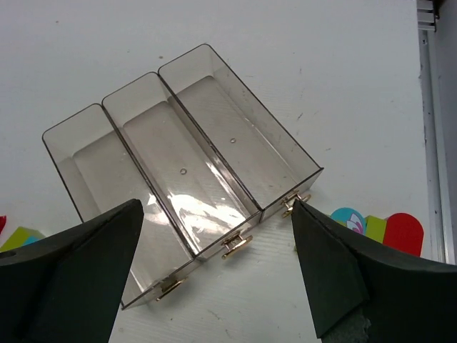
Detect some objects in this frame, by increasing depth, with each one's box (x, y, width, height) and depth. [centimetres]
- colorful toy block: [383, 213, 40, 44]; 29.4 cm
- colorful toy block: [366, 216, 21, 28]; 29.9 cm

